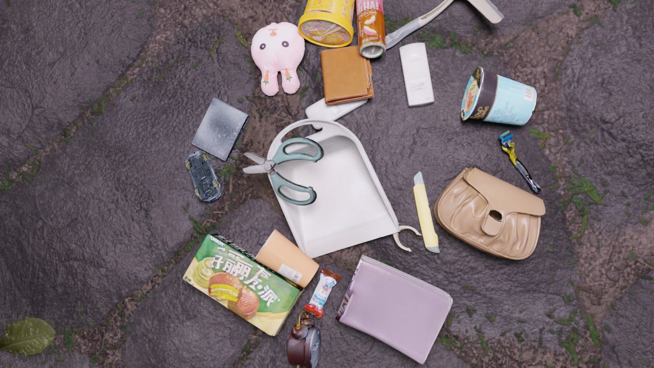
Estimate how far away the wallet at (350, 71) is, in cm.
101.0
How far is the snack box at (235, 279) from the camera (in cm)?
101.0
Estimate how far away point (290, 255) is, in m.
0.95
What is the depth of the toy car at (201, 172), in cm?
105.6
